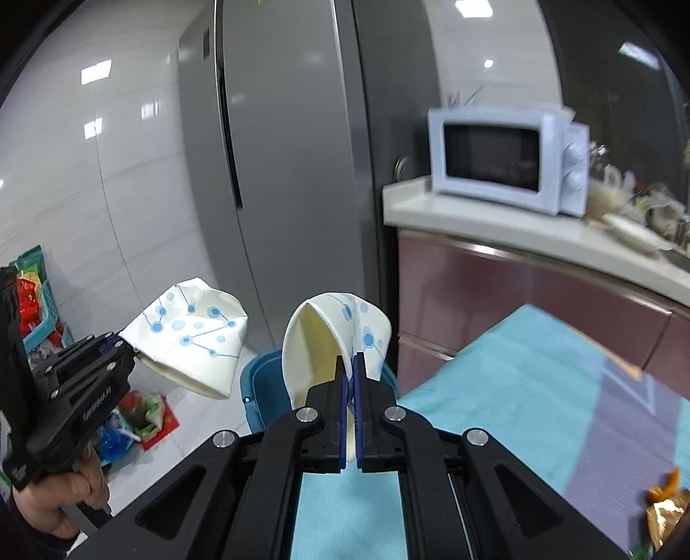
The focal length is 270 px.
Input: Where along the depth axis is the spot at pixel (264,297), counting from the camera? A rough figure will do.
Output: 110 centimetres
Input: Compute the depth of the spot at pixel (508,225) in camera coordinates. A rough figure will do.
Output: 45 centimetres
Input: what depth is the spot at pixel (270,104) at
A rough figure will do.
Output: 59 centimetres
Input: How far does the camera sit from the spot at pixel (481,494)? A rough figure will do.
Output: 4 centimetres
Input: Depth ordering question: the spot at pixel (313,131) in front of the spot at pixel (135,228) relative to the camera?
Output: yes
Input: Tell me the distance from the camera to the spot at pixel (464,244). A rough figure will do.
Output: 52 centimetres
